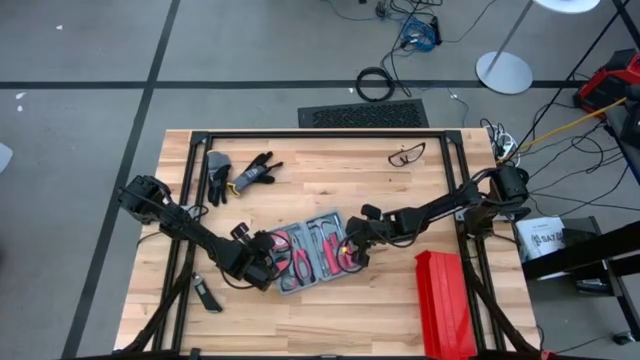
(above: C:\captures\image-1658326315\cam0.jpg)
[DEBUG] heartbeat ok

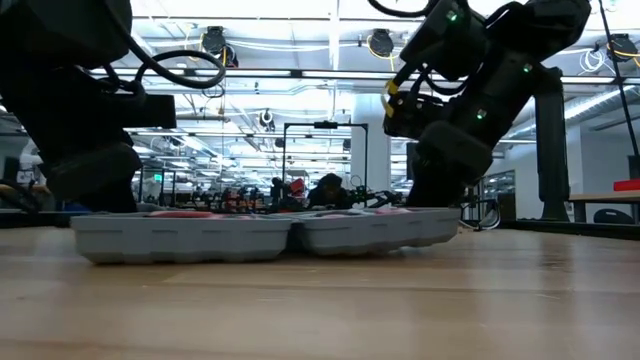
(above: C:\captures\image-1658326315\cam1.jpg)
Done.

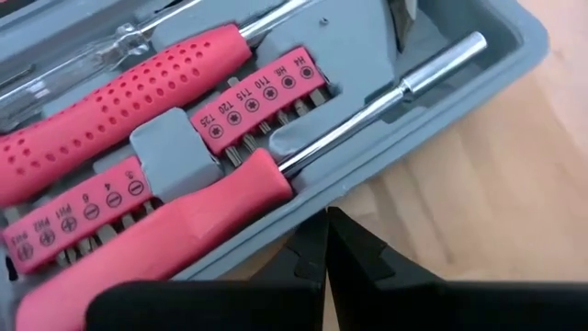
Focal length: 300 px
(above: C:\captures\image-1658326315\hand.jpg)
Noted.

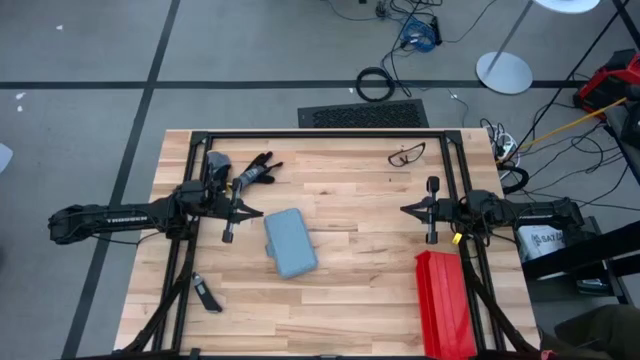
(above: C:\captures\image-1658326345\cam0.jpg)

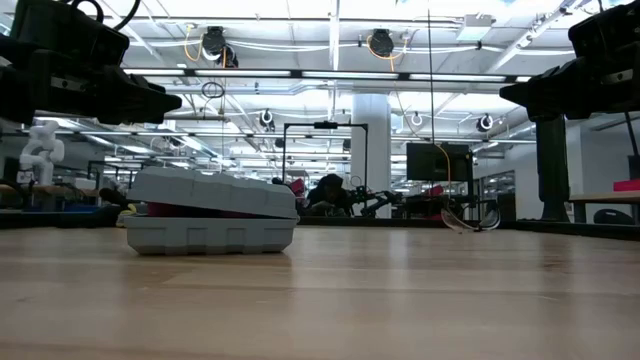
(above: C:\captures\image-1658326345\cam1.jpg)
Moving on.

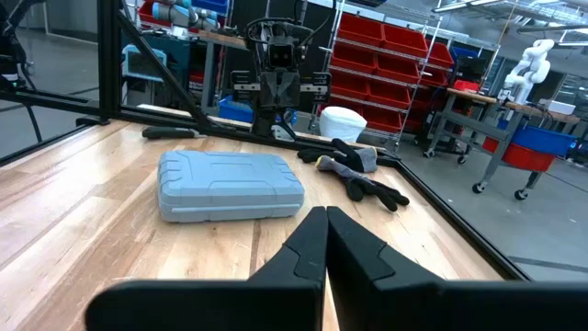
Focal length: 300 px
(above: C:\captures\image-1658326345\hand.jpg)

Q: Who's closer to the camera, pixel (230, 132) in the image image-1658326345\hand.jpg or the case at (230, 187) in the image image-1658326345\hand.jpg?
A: The case at (230, 187) in the image image-1658326345\hand.jpg.
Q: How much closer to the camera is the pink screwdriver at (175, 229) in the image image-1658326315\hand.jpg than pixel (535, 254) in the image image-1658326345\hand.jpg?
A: 198.1 cm.
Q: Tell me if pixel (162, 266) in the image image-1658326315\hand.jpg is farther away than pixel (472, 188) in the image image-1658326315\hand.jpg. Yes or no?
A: No.
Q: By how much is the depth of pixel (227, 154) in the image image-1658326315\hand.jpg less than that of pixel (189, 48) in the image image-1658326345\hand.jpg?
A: 217.7 cm.
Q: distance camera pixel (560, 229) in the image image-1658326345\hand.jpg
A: 257.0 cm.
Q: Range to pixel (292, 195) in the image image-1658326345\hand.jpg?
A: 41.1 cm.
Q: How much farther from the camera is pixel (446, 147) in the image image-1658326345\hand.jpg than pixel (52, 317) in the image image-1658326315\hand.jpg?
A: 393.0 cm.
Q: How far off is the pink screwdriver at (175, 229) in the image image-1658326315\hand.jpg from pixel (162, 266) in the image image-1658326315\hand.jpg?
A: 1.2 cm.
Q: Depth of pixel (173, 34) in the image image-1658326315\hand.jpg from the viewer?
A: 11.5 cm.
